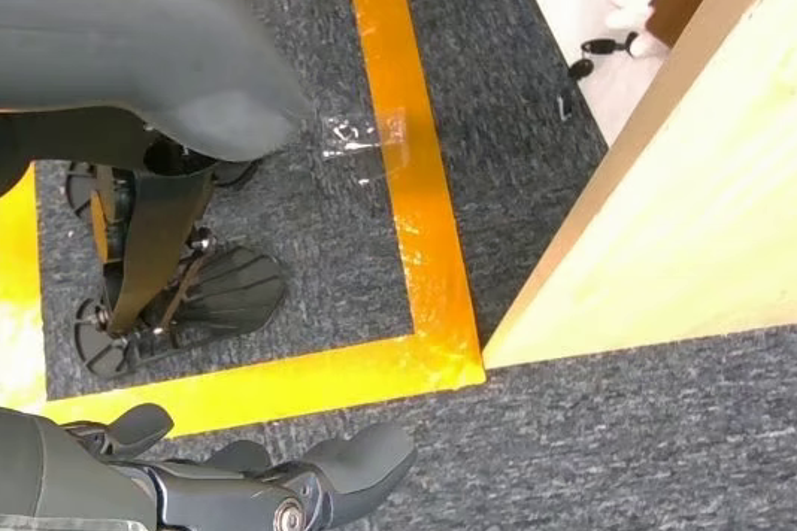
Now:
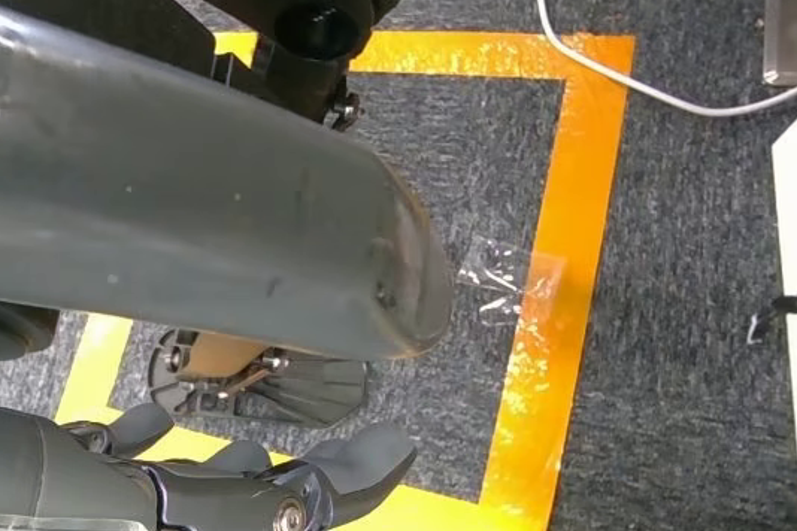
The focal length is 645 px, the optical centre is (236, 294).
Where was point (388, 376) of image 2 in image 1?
[298, 262]
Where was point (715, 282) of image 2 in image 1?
[522, 84]
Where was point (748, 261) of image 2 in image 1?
[538, 59]
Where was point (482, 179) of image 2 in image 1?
[310, 69]
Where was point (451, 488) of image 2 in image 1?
[388, 330]
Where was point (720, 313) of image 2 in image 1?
[534, 106]
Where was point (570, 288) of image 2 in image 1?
[416, 129]
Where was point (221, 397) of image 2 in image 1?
[157, 335]
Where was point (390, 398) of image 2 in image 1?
[307, 280]
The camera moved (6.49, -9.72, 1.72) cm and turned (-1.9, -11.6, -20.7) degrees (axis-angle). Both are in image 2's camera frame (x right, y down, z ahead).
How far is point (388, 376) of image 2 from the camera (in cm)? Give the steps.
Match in image 1: (298, 262)
Lens distortion: small
With the camera's turn undone = (298, 262) rotated by (1.9, 11.6, 20.7) degrees = (443, 288)
Parallax in y = 288 - 376 = -88 px
Pixels from centre = 288 - 294 = -6 px
Depth = (focal length · move down - pixels from centre · move ahead) / parallax = (645 · (-9.72) - (-6) · 1.72) / (-88) = (-6269.4 - (-10.32)) / (-88) = -6259.08 / (-88) = 71.1 cm
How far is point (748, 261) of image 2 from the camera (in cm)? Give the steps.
Match in image 1: (538, 59)
Lens distortion: too large to triangulate
Depth by eye ≈ 63.3 cm
